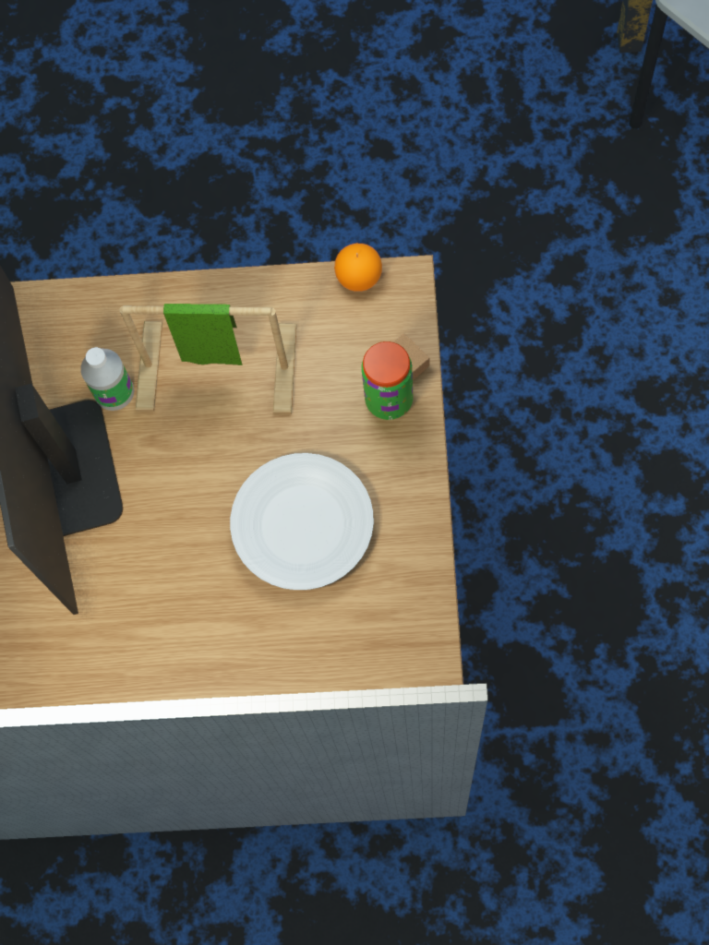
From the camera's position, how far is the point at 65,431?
7.628 feet

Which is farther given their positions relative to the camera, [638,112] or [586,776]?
[638,112]

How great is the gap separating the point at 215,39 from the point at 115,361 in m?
1.464

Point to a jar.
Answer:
[387,380]

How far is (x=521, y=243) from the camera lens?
10.507ft

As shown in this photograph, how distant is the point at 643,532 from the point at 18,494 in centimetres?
150.3

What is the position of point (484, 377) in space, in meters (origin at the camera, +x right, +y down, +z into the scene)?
(0.282, -0.206, 3.095)

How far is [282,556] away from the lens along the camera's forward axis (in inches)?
88.19

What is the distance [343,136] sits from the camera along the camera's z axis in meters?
3.321

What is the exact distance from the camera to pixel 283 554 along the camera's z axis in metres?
2.241

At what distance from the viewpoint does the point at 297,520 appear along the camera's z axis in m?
2.259

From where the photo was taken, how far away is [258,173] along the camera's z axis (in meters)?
3.299

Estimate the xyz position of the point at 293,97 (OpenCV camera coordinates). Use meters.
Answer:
(-0.145, -0.887, 3.365)

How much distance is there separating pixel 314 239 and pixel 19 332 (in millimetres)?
1130

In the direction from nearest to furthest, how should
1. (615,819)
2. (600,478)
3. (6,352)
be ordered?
1. (6,352)
2. (615,819)
3. (600,478)

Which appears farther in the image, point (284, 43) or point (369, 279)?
point (284, 43)

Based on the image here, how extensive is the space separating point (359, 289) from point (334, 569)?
47.9 centimetres

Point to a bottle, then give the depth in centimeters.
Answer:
(107, 378), 224.6 centimeters

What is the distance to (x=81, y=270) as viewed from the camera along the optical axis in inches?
127.40
